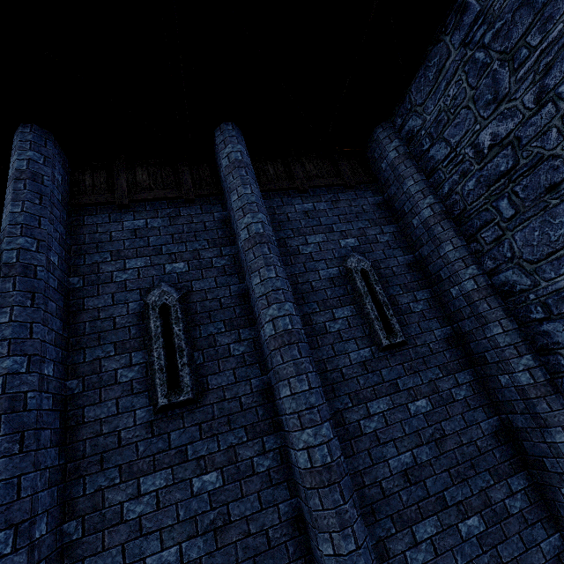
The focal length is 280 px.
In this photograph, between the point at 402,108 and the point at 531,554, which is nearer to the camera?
the point at 531,554

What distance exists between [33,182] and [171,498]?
14.7ft

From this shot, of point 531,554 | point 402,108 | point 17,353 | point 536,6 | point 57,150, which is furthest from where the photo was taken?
point 402,108

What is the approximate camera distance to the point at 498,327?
170 inches

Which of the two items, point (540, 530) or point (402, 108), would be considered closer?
point (540, 530)

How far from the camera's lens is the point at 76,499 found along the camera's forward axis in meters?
3.13

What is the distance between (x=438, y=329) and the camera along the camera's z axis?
4.95m

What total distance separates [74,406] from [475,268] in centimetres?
612

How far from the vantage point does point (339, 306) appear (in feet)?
15.7

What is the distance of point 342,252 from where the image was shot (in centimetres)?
530

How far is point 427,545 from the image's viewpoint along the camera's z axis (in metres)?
3.53

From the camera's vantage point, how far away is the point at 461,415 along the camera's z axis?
14.3ft

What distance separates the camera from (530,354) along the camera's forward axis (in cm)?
408

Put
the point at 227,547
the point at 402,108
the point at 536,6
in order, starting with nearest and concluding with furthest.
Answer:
the point at 227,547
the point at 536,6
the point at 402,108

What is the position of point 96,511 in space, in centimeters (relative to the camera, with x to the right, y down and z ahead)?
(-205, 254, 312)

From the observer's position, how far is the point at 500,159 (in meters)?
4.14

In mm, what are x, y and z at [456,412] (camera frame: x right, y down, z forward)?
(2699, 2019, 4352)

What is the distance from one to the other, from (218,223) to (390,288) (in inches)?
132

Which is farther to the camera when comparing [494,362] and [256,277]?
[494,362]

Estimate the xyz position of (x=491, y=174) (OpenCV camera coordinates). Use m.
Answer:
(3.19, -1.63, 4.30)

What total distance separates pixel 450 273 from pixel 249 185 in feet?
12.3

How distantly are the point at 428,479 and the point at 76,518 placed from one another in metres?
4.33

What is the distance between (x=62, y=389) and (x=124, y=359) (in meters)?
0.72
